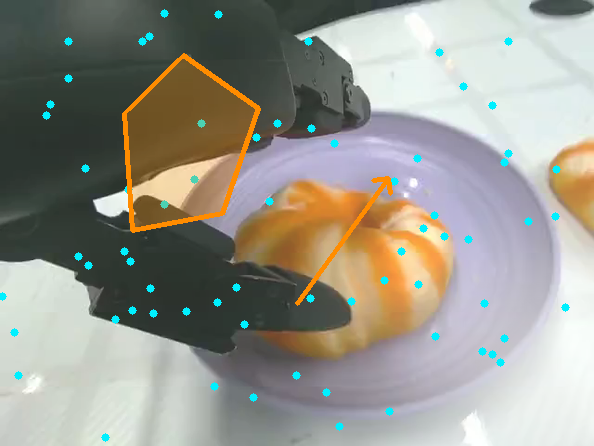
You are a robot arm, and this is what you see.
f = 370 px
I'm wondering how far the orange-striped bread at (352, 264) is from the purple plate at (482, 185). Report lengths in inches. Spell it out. four inches
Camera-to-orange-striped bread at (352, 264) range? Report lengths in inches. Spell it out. six inches
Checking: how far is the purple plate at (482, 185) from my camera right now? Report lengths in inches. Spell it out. eight inches
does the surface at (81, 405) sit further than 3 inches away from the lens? yes
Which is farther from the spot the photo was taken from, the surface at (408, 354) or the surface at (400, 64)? the surface at (400, 64)
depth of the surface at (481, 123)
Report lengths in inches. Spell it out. ten inches
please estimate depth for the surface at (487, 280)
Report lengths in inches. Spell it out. seven inches
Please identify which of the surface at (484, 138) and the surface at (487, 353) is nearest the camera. the surface at (487, 353)
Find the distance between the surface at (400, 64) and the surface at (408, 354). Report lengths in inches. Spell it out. eleven inches
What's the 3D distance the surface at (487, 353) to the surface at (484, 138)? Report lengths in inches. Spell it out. six inches
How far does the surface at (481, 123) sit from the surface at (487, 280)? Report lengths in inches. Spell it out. five inches
